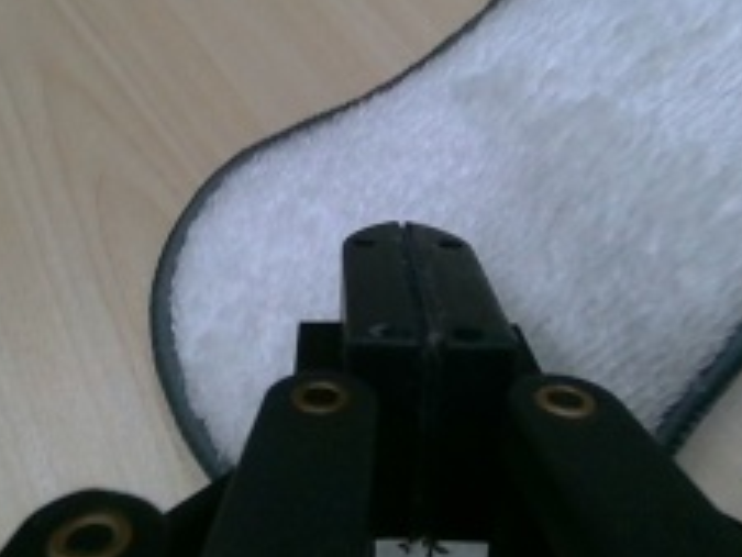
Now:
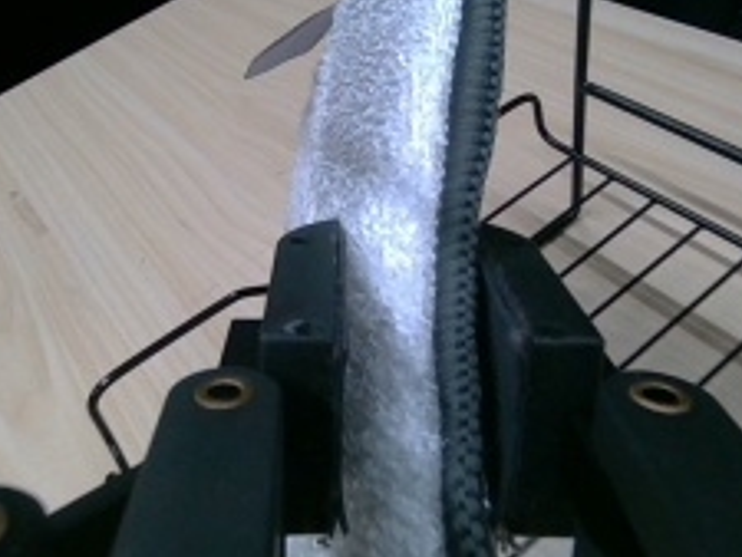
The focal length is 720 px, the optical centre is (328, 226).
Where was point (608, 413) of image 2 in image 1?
on the gripper
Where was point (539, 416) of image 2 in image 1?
on the gripper
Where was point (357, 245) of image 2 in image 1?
moved
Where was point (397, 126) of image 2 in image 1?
moved
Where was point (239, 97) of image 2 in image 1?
out of view
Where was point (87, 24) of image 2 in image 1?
out of view
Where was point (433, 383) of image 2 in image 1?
moved
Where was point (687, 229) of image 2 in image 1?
out of view
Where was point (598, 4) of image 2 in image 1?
out of view
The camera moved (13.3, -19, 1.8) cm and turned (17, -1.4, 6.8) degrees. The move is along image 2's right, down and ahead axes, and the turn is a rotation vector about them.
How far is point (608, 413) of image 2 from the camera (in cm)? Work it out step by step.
Same point in image 1: it moves with the camera, so can't triangulate
Estimated depth: about 6.6 cm
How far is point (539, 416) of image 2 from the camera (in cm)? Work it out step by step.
Same point in image 1: it moves with the camera, so can't triangulate
Estimated depth: about 7.3 cm
